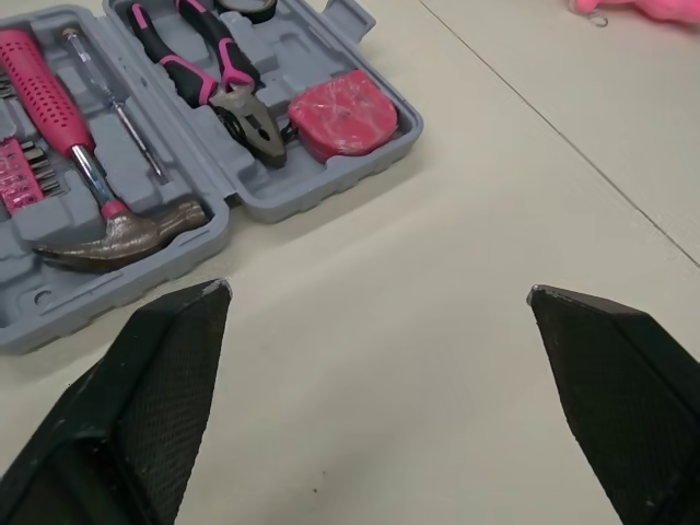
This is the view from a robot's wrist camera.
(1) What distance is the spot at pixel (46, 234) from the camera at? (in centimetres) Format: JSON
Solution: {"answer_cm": 19.0}
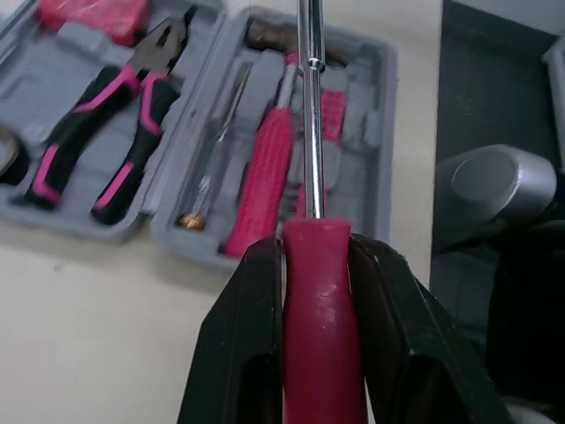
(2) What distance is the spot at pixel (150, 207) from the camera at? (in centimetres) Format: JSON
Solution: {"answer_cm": 16.8}
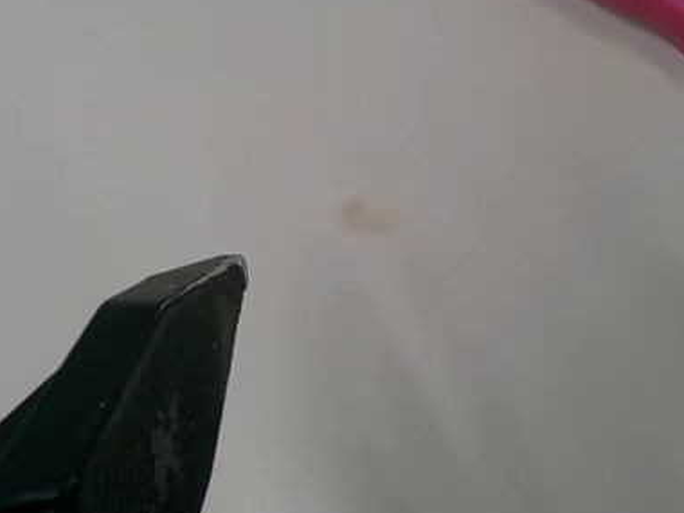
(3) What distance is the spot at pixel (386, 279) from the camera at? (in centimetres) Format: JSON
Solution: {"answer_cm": 18.3}
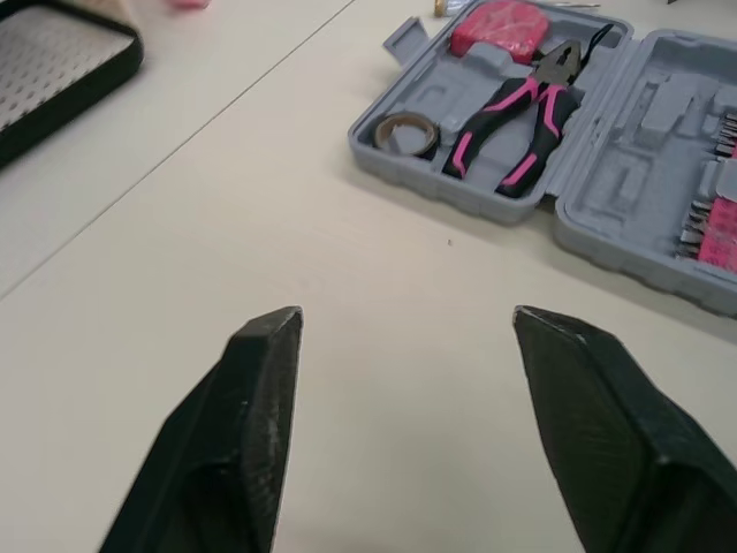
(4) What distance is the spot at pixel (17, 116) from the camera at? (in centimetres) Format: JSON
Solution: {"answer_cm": 32.8}
